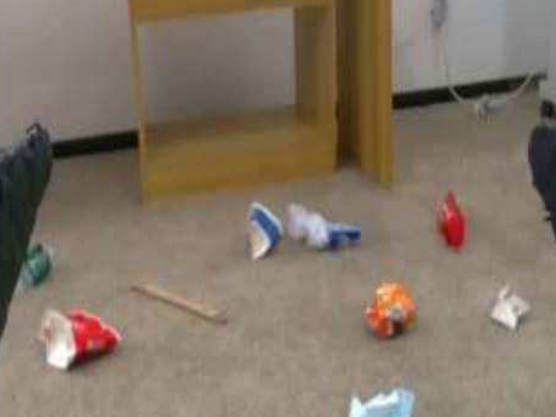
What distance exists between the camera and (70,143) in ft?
6.707

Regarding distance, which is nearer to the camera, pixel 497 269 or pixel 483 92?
pixel 497 269

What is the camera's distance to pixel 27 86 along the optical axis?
198.1cm

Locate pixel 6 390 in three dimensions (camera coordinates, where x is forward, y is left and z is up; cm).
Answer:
(101.8, 47.9, -24.0)

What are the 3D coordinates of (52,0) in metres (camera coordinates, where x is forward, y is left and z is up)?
(1.942, 0.782, 0.540)

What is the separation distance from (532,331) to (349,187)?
2.265 feet

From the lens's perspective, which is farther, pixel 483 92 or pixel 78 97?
pixel 483 92

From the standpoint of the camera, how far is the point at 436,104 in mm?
2355

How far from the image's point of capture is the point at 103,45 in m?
2.015

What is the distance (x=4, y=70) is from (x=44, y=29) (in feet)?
0.576

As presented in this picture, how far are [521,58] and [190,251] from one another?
1.673 metres

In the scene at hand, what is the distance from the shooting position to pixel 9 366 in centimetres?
107.3

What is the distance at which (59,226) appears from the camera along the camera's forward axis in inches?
62.02

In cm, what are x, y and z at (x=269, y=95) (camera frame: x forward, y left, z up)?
(218.4, 3.5, 32.3)

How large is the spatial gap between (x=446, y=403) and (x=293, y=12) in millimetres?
1308

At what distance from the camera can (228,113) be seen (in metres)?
2.165

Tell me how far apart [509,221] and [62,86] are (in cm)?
148.0

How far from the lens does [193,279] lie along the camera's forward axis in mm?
1313

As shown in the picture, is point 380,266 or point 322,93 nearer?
point 380,266

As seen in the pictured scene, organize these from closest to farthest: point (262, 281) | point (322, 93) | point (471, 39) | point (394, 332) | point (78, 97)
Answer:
point (394, 332)
point (262, 281)
point (322, 93)
point (78, 97)
point (471, 39)

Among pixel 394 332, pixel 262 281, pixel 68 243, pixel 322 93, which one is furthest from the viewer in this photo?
pixel 322 93

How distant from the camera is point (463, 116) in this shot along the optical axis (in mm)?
2217

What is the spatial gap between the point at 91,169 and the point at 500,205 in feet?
4.151
